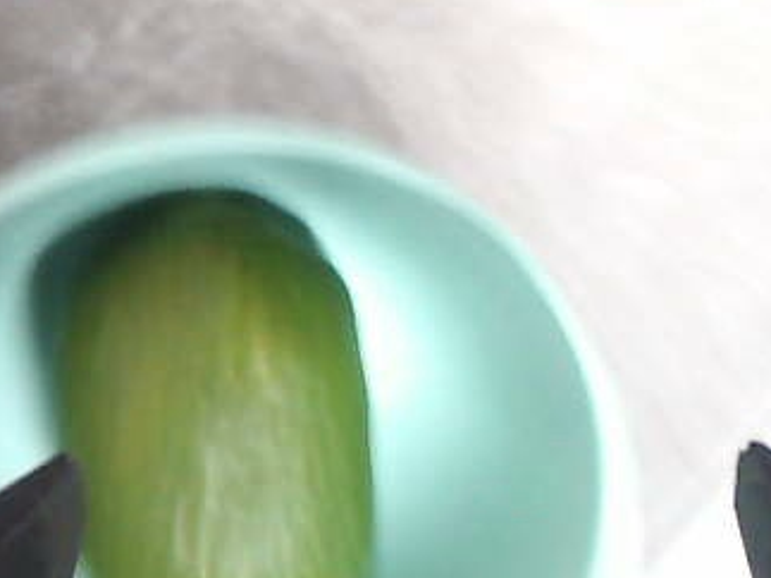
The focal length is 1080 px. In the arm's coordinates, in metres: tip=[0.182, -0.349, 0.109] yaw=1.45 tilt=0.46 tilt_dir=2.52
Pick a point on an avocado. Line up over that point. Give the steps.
Avocado: pixel (218, 471)
Going straight down, the gripper lands at: (354, 423)
Error right in the picture ≈ -0.020 m
Error up in the picture ≈ -0.006 m
Picture right, in the arm's axes = (cos(yaw), sin(yaw)) = (cos(1.45), sin(1.45)) = (0.121, 0.993)
Picture up, in the arm's axes = (-sin(yaw), cos(yaw)) = (-0.993, 0.121)
Move = error right * picture right + error up * picture up = -0.020 * (0.121, 0.993) + (-0.006) * (-0.993, 0.121) = (0.004, -0.021) m
New position = tip + move = (0.182, -0.349) + (0.004, -0.021) = (0.186, -0.370) m
Length of the move = sqrt(0.004^2 + (-0.021)^2) = 0.021 m
Already lined up (within 0.02 m)? 0.021 >= 0.02, so no
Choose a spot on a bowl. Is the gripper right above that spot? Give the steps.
Bowl: pixel (516, 433)
Going straight down, the gripper lands at: (354, 423)
Error right in the picture ≈ 0.031 m
Error up in the picture ≈ -0.005 m
Picture right, in the arm's axes = (cos(yaw), sin(yaw)) = (cos(1.45), sin(1.45)) = (0.121, 0.993)
Picture up, in the arm's axes = (-sin(yaw), cos(yaw)) = (-0.993, 0.121)
Move = error right * picture right + error up * picture up = 0.031 * (0.121, 0.993) + (-0.005) * (-0.993, 0.121) = (0.009, 0.030) m
New position = tip + move = (0.182, -0.349) + (0.009, 0.030) = (0.191, -0.319) m
Length of the move = sqrt(0.009^2 + 0.030^2) = 0.031 m
Lined up (within 0.02 m)? 0.031 >= 0.02, so no
